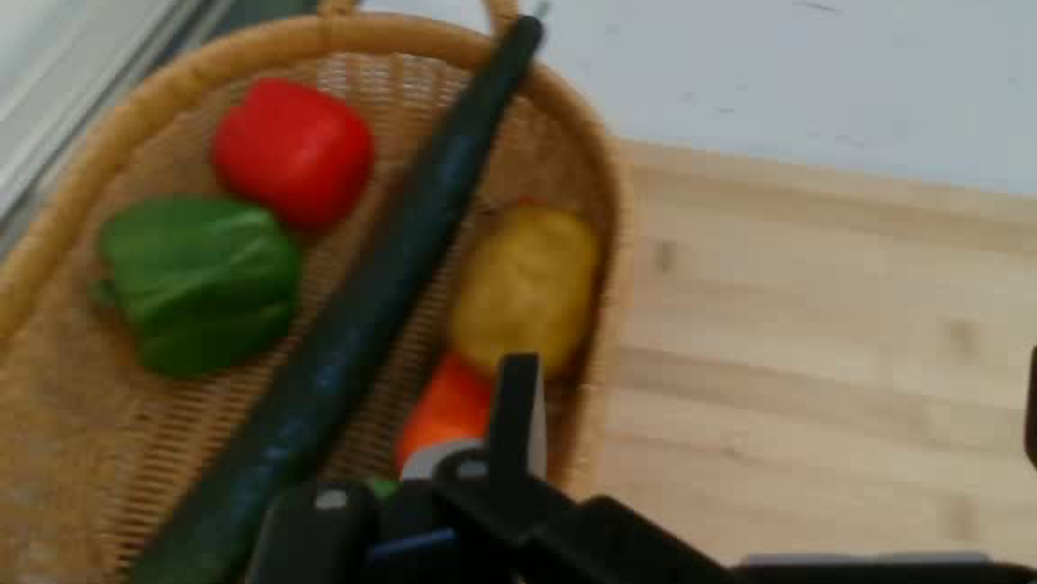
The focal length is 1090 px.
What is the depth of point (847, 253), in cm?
59.5
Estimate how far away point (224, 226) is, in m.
0.492
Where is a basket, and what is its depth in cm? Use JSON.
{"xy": [72, 464], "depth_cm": 47.2}
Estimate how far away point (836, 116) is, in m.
0.682
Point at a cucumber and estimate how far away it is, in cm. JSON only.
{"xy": [341, 366], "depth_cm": 47.1}
